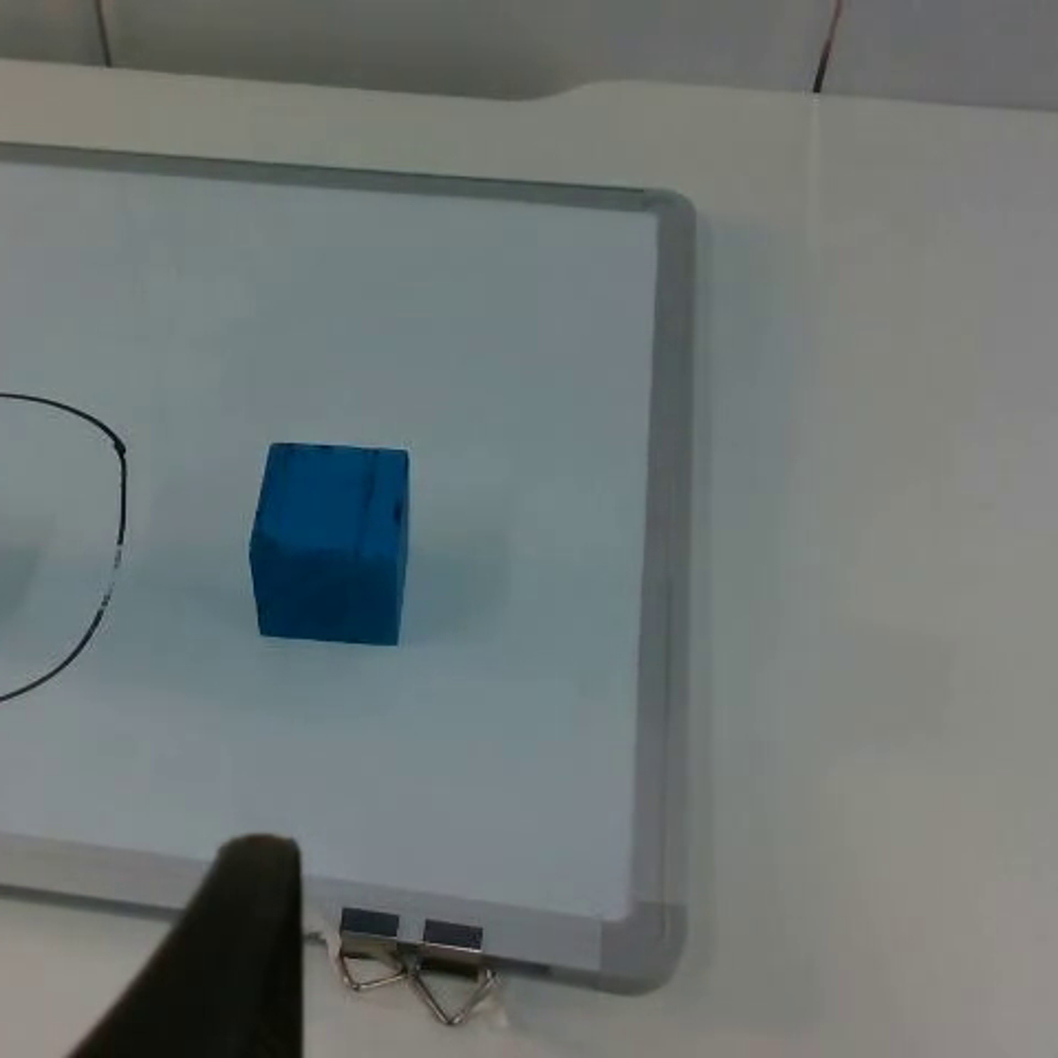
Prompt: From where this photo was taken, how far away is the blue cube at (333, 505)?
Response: It's about 44.0 cm away.

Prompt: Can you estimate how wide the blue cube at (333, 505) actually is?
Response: Looks like 5.0 cm.

